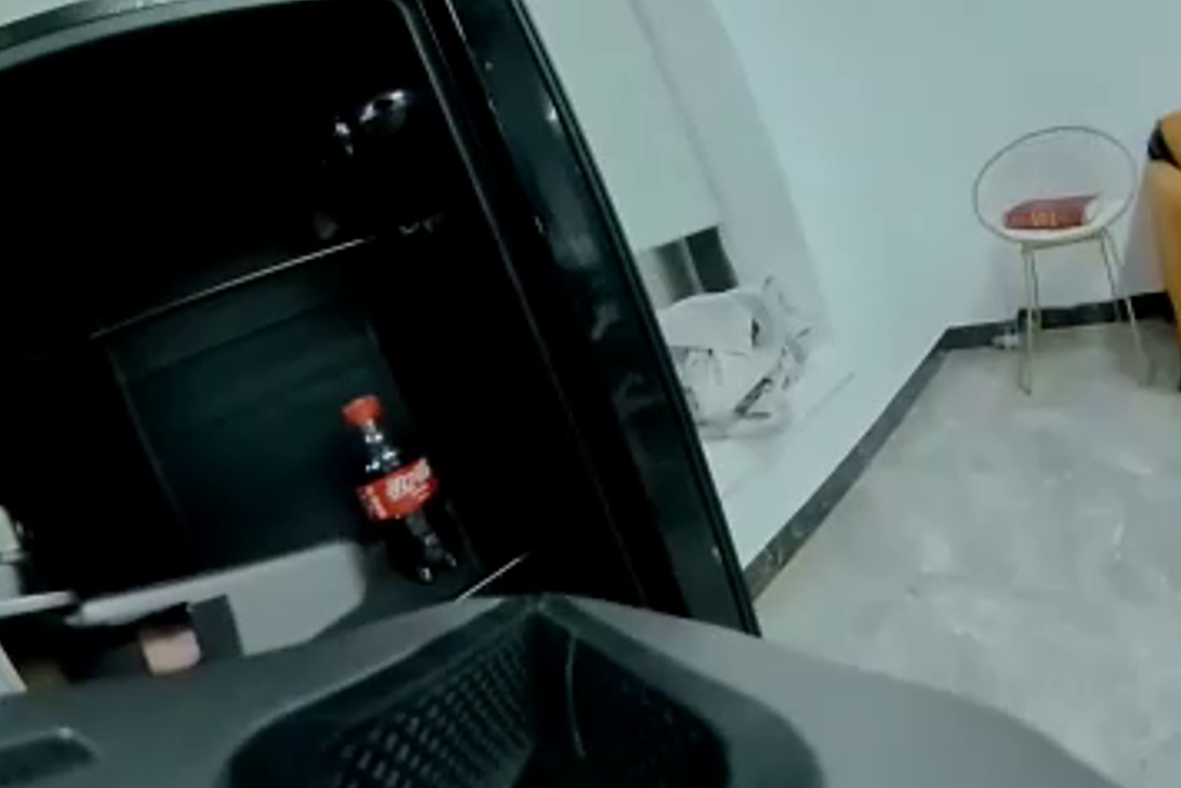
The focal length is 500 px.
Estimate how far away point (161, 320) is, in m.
0.46
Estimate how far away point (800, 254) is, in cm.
120.0
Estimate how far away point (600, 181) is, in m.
0.29
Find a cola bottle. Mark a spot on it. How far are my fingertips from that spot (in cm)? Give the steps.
Where the fingertips would meet: pixel (521, 599), depth ≈ 10.7 cm
Cola bottle: pixel (400, 493), depth ≈ 37.9 cm
Forward = object depth - fingertip depth = 37.9 - 10.7 = 27.2 cm
Right of the fingertips ≈ -11.3 cm
Down from the fingertips ≈ 4.9 cm
Total distance = √(forward² + right² + down²) = √(27.2² + (-11.3)² + 4.9²) = 29.9 cm
